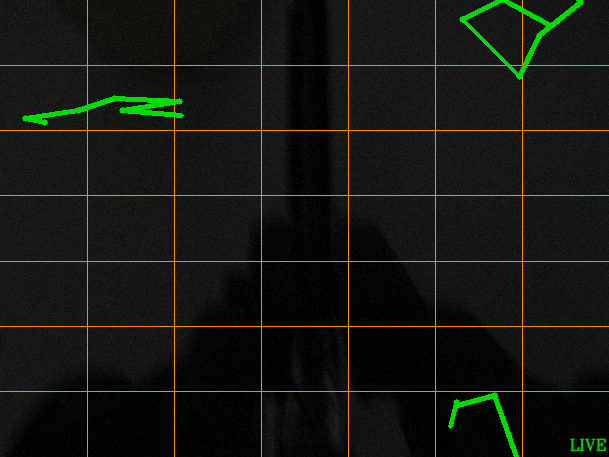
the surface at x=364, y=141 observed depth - 8 inches
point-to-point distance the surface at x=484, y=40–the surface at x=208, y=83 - 5 inches
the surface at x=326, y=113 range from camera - 4 inches
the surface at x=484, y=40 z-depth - 8 inches
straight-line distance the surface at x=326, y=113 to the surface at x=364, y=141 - 4 inches
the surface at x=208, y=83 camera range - 8 inches
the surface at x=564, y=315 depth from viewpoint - 7 inches
